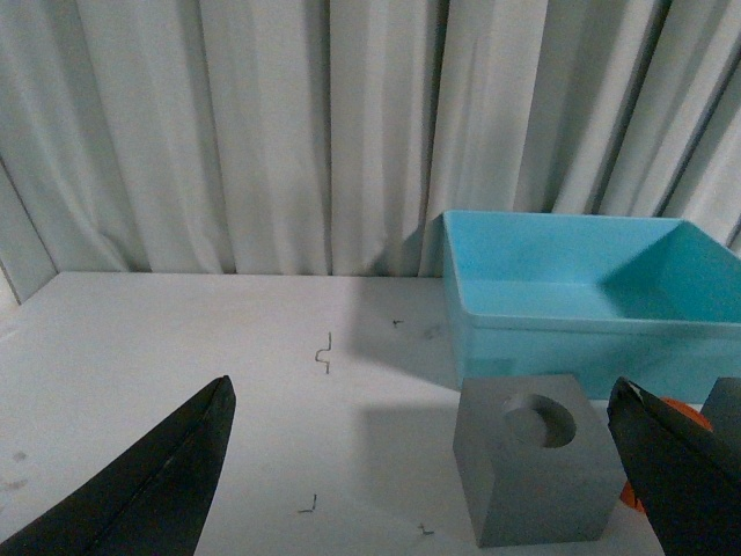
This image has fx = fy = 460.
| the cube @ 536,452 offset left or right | 10.1 cm to the right |
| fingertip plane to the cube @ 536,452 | 12.9 cm |
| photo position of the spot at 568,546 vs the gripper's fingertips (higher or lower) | lower |
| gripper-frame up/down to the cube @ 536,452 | 17.7 cm down |
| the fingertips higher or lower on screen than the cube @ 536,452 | higher |
